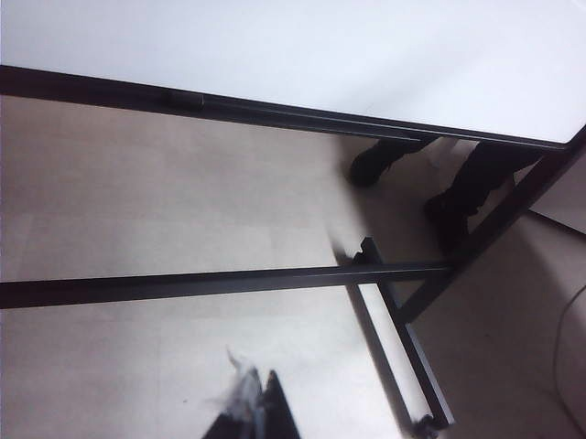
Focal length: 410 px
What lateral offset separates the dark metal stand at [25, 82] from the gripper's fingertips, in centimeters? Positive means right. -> -23.6
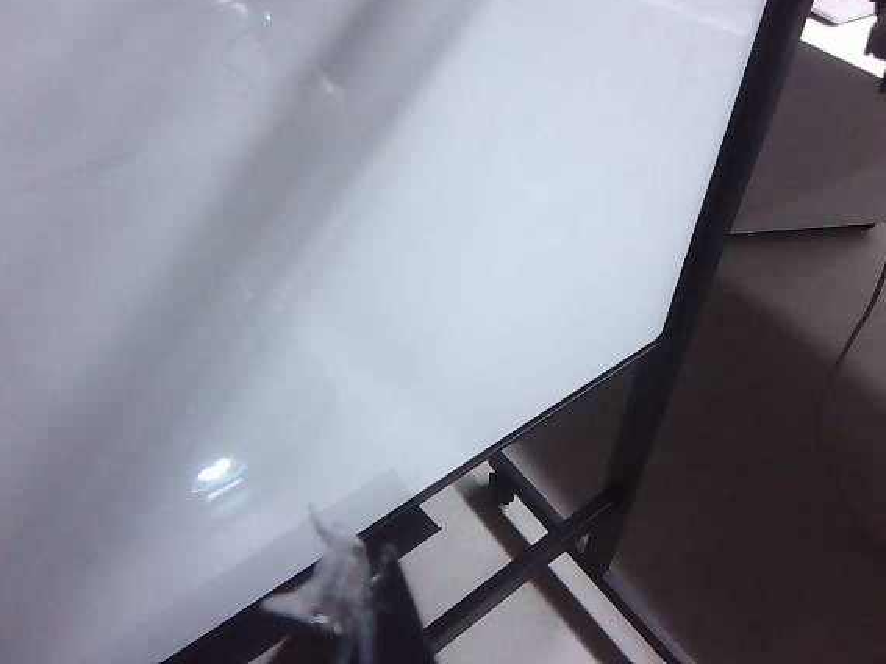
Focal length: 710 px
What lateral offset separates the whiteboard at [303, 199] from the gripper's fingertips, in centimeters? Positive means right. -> -5.9
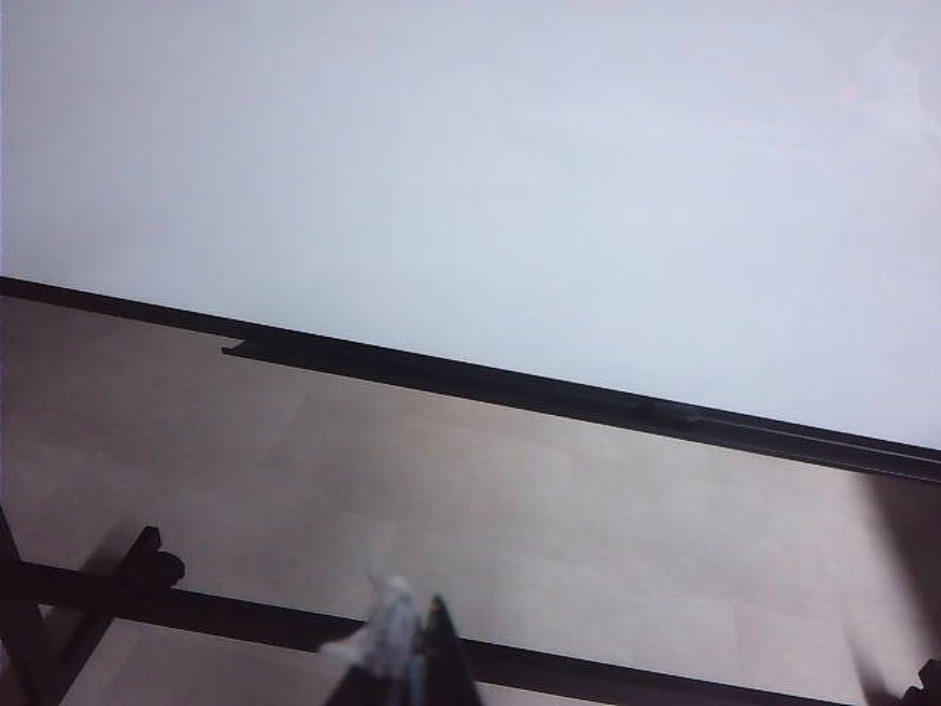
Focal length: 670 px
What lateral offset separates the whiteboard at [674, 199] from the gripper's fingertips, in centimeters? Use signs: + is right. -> +12.3
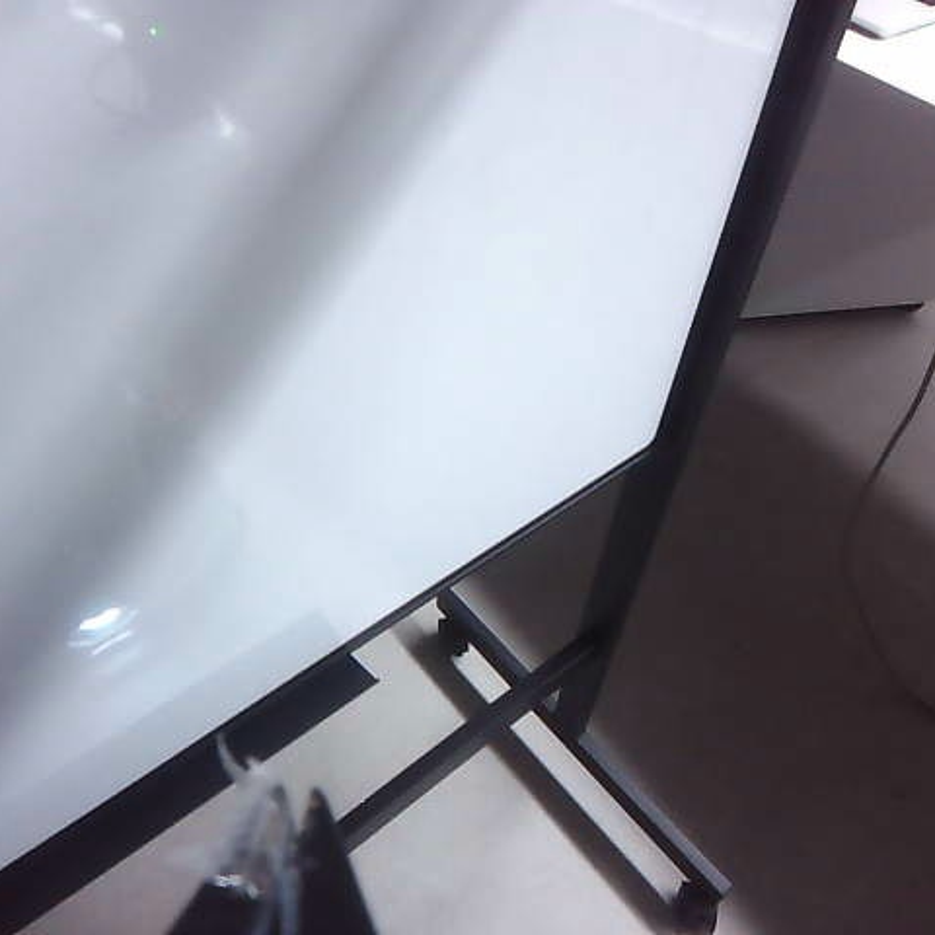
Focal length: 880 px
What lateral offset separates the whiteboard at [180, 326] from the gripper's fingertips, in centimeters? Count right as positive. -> -7.1
